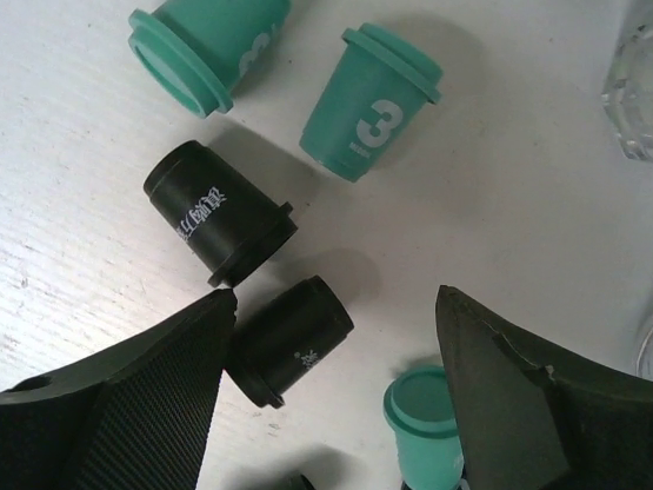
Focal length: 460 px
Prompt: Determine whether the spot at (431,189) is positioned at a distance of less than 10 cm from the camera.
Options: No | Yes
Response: No

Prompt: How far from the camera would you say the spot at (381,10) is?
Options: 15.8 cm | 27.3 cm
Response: 15.8 cm

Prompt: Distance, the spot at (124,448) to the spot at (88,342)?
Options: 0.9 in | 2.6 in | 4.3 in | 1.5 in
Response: 4.3 in

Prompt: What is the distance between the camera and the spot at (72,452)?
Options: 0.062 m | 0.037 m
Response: 0.062 m

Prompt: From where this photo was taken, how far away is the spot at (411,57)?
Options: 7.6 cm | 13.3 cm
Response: 13.3 cm

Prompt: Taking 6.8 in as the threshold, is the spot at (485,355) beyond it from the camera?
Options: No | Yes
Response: No

